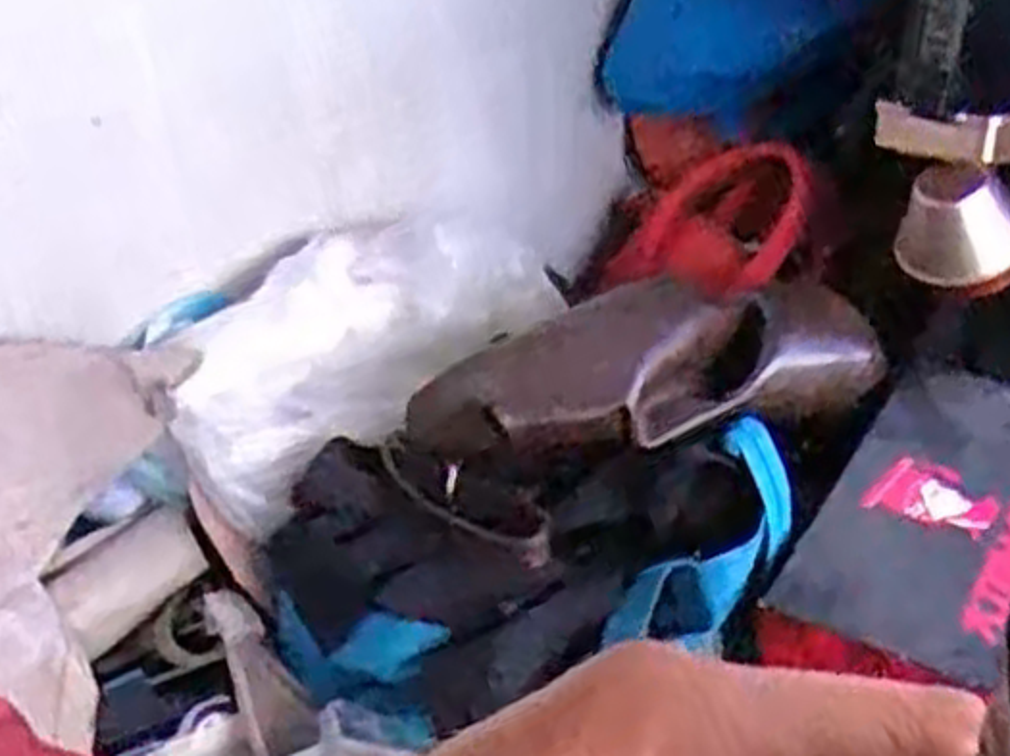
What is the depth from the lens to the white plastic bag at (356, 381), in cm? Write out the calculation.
Edges: (192, 478), (508, 237)
Real size across the line of sight ≈ 20.7 cm
Size in the image = sqrt((508 - 192)^2 + (478 - 237)^2) = 397 px
Focal length ≈ 1380 px
Depth = focal length * real size / size in the image = 1380 * 20.7 / 397 = 72.0 cm
